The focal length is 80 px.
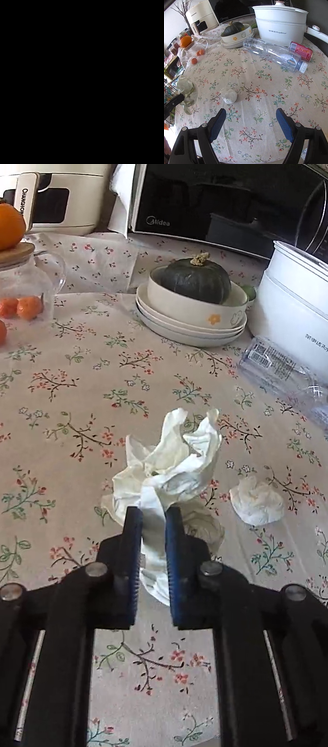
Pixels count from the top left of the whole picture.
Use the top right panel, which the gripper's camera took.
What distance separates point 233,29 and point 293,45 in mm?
251

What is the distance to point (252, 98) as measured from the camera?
0.643 ft

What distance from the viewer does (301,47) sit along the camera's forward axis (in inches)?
7.57

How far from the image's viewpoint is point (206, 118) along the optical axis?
0.197m

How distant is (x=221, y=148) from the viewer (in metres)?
0.139

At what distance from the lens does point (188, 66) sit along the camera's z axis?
412 mm

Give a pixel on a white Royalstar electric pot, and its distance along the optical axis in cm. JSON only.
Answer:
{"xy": [281, 25], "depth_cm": 19.0}

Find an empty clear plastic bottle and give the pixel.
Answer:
(273, 55)

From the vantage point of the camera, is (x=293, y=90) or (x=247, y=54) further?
(x=247, y=54)

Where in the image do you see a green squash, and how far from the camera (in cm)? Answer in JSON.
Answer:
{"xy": [231, 29], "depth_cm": 28.4}

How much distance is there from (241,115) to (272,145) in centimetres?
10.9

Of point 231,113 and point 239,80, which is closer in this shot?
point 231,113

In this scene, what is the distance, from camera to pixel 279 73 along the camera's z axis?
8.41 inches

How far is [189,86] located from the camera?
159mm

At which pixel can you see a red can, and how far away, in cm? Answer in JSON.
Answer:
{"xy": [300, 51], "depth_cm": 19.4}

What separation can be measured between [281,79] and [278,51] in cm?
8.3

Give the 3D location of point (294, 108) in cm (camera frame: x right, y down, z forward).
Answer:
(11.5, 6.2, 15.2)

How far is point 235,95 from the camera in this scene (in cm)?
19.4

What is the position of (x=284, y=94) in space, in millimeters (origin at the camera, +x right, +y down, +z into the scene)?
(96, 31, 178)

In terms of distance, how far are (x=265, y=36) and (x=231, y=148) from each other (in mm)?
392

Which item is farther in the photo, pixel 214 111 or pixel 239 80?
pixel 239 80
